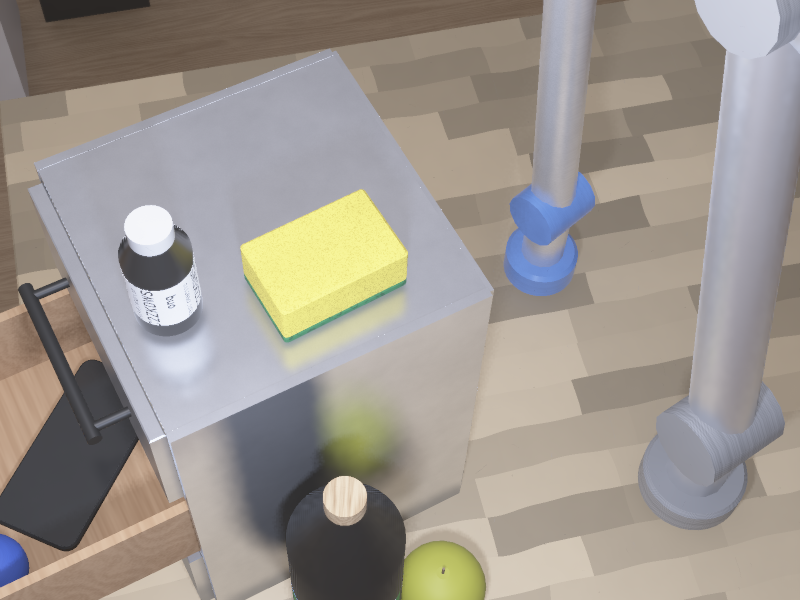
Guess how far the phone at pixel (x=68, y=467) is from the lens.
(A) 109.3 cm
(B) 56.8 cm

A

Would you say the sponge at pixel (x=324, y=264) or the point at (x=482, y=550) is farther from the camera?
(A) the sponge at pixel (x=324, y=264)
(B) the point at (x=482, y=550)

B

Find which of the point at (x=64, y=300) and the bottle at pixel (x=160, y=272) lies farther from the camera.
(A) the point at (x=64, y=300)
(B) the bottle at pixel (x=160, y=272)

A

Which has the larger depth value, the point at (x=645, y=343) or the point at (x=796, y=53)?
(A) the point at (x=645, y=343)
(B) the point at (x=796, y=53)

A

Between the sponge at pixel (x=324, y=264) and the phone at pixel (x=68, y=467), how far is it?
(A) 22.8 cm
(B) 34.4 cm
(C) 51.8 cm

B

